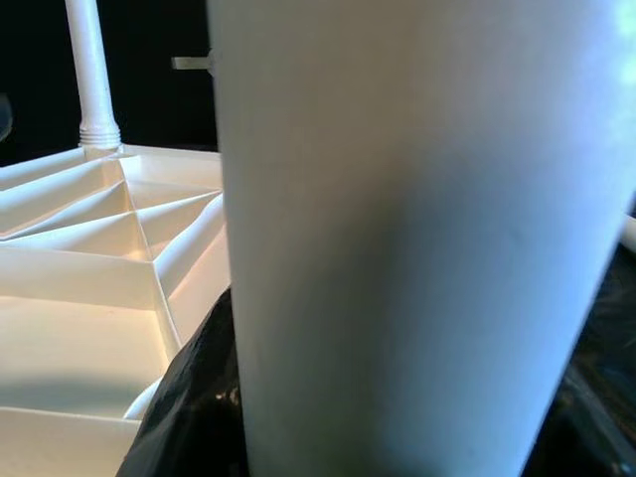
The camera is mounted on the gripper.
the point at (x=500, y=125)/the point at (x=92, y=59) closer to camera	The point at (x=500, y=125).
the point at (x=534, y=60) depth from viewpoint	4.1 centimeters.
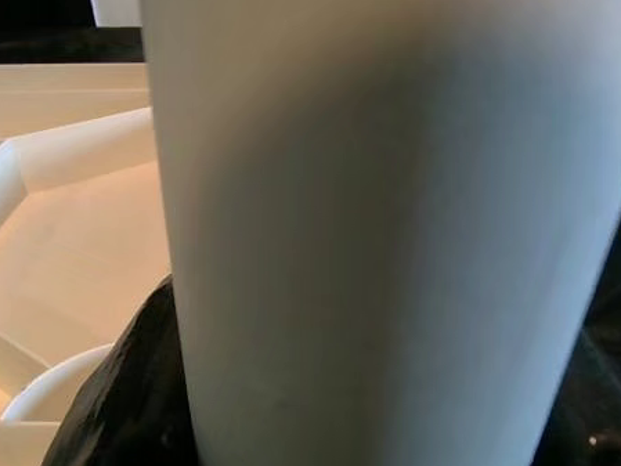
the point at (x=57, y=234)/the point at (x=491, y=87) closer to camera	The point at (x=491, y=87).
the point at (x=154, y=304) depth from viewpoint	7.2 centimeters.
